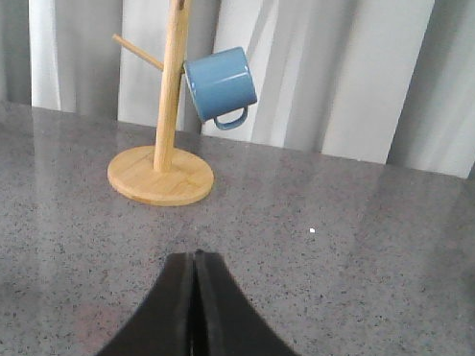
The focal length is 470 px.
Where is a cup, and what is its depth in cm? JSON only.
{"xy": [220, 81], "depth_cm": 50.1}
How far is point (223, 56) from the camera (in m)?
0.512
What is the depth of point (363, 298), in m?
0.437
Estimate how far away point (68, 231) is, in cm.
47.1
